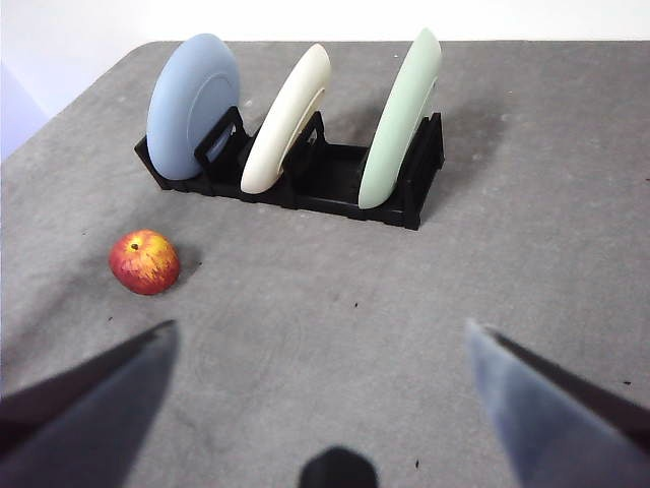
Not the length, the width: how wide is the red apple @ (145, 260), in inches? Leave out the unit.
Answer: 3.1
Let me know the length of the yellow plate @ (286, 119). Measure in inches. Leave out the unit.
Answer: 7.0
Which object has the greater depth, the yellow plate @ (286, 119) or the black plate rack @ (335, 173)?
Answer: black plate rack
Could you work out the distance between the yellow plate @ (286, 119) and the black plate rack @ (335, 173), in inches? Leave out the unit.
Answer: 5.9
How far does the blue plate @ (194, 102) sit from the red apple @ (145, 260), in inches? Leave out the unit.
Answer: 7.7
